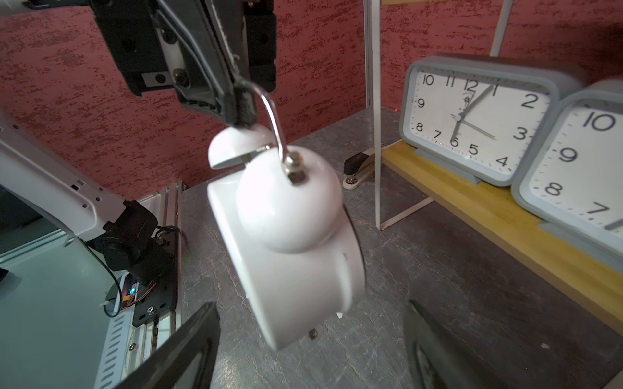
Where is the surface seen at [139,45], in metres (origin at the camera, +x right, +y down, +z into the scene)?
(-0.100, -0.081, 0.130)

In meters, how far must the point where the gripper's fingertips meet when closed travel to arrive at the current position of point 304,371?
0.26

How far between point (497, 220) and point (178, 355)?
257mm

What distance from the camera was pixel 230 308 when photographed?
367 mm

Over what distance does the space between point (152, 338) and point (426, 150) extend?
1.637 ft

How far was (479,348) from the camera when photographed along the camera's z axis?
26.7 centimetres

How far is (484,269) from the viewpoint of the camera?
328mm

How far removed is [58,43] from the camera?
44.9 cm

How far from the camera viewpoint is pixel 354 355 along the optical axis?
0.29 m

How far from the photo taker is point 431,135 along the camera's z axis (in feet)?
0.91

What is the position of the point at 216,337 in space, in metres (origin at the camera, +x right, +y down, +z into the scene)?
(-0.040, 0.060, 0.095)

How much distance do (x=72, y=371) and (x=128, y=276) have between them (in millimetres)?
142

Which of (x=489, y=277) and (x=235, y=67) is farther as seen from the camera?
(x=489, y=277)

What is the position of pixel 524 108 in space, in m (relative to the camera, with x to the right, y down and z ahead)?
(0.186, -0.065, 0.187)

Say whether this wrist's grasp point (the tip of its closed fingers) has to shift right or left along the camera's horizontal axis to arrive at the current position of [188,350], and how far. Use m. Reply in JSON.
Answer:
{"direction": "left", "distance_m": 0.041}

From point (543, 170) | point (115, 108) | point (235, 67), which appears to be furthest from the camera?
point (115, 108)

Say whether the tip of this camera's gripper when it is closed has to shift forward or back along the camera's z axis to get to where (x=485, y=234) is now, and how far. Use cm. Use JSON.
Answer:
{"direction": "forward", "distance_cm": 11.1}

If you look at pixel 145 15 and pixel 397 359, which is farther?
pixel 397 359

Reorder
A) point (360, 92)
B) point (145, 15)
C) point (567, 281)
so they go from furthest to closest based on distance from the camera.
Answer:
point (360, 92), point (567, 281), point (145, 15)

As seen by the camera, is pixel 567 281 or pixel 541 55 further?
pixel 541 55

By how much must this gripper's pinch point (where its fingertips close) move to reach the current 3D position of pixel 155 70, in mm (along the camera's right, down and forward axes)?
(-99, -123, 46)

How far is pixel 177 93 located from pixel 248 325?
0.33 meters

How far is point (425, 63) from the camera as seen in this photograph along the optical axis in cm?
24.4

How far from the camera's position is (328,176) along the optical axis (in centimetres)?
7.9

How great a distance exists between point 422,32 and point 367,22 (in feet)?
0.63

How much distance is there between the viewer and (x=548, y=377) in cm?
23.9

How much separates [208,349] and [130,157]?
0.70 m
